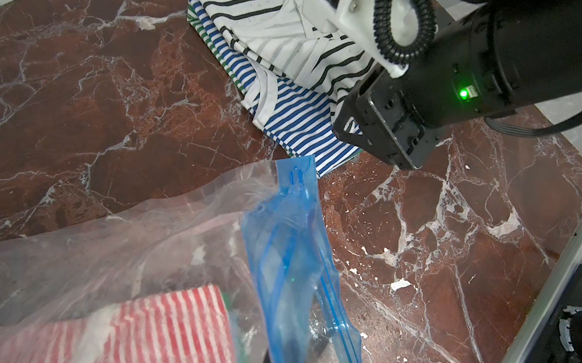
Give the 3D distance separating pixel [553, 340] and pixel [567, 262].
11.6 centimetres
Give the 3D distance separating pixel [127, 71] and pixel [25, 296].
25.2 centimetres
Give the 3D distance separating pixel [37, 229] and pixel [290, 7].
39.9 centimetres
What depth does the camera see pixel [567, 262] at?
39.3 centimetres
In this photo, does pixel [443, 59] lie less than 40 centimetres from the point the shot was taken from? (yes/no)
yes
